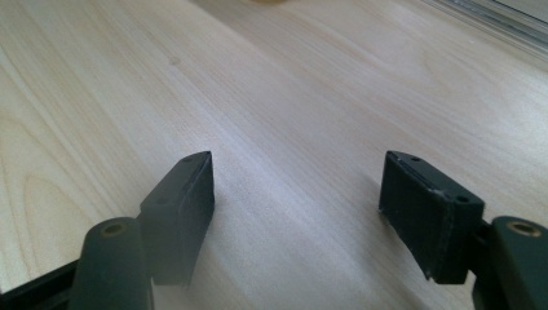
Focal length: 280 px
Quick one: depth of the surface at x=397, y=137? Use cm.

Estimated at 12.1 cm.

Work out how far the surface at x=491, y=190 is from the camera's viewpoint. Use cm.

Estimated at 10.8 cm.

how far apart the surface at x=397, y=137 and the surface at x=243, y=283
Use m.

Around 0.086 m, point to point.

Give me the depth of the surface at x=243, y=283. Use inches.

I'd estimate 3.6 in.

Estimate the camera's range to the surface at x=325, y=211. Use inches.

4.1 in.

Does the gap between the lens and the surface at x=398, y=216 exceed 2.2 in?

Yes

